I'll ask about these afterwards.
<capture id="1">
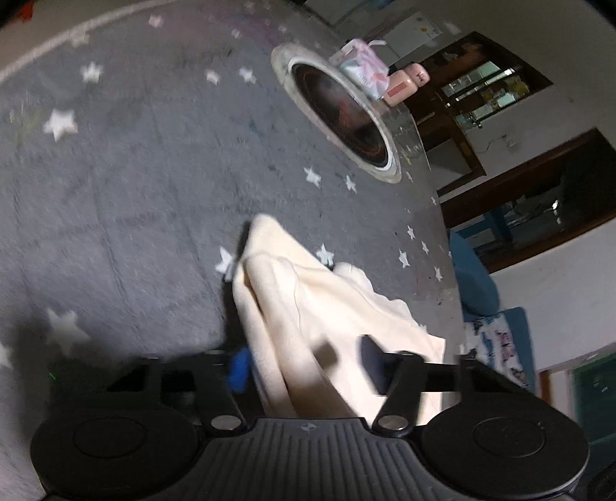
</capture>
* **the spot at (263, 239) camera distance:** 18.3 cm
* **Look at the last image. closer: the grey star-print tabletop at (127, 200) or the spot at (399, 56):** The grey star-print tabletop at (127, 200)
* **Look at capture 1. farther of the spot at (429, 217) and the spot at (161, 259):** The spot at (429, 217)
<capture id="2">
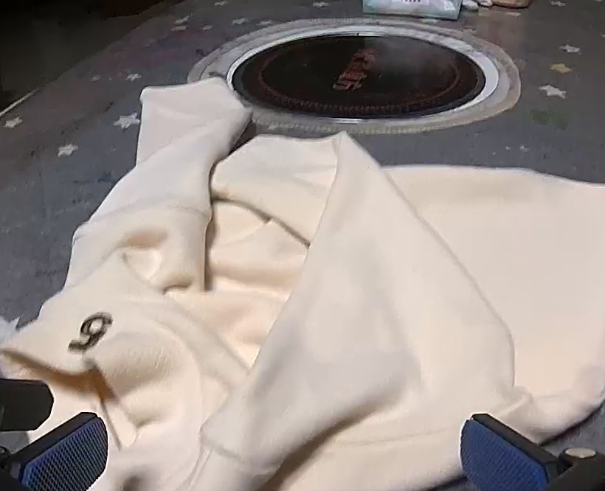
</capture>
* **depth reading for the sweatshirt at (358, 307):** 22.6 cm
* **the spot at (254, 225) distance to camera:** 28.9 cm
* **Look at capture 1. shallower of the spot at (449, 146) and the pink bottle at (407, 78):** The pink bottle at (407, 78)
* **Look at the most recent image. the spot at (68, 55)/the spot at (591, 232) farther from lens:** The spot at (68, 55)
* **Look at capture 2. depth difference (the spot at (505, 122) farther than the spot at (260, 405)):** 23.8 cm
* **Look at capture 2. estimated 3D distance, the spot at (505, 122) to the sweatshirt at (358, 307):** 25.3 cm
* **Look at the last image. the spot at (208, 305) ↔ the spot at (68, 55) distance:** 319.9 cm
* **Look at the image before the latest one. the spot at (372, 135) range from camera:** 48.0 cm
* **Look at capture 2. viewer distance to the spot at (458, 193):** 30.3 cm
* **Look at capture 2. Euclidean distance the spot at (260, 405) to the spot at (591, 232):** 21.1 cm
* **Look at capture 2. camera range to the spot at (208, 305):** 23.9 cm
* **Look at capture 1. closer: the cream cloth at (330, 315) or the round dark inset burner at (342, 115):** The cream cloth
